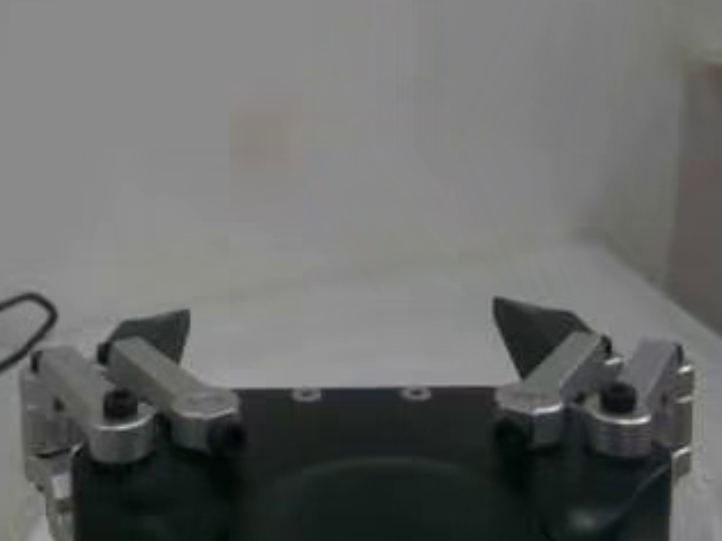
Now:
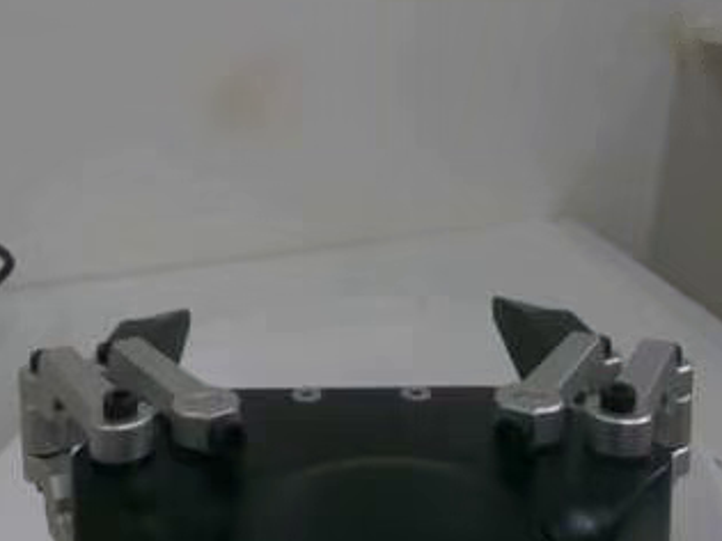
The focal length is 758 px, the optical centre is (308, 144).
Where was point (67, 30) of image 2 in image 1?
[96, 92]
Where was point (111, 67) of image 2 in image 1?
[138, 123]
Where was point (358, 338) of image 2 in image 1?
[382, 374]
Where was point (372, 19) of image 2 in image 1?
[383, 62]
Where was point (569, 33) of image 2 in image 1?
[576, 63]
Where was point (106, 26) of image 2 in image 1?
[132, 85]
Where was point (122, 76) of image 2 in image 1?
[149, 131]
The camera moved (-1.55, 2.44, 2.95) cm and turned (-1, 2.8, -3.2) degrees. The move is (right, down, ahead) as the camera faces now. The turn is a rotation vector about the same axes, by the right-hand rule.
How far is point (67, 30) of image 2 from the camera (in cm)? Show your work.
In image 1: (96, 92)
Lens distortion: small
Without the rotation = (96, 92) rotated by (1, -2.8, 3.2) degrees = (59, 65)
Parallax in y = 65 - 30 = 35 px
Pixels from centre = 65 - 144 = -79 px
Depth = (focal length · move down - pixels from centre · move ahead) / parallax = (758 · 2.44 - (-79) · 2.95) / 35 = (1849.52 - (-233.05)) / 35 = 2082.57 / 35 = 59.5 cm
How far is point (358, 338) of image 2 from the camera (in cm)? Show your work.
In image 1: (382, 374)
Lens distortion: small
Without the rotation = (382, 374) rotated by (1, -2.8, 3.2) degrees = (332, 362)
Parallax in x = 332 - 358 = -26 px
Pixels from centre = 332 - 308 = 24 px
Depth = (focal length · move right - pixels from centre · move ahead) / parallax = (758 · (-1.55) - 24 · 2.95) / (-26) = (-1174.9 - 70.8) / (-26) = -1245.7 / (-26) = 47.9 cm
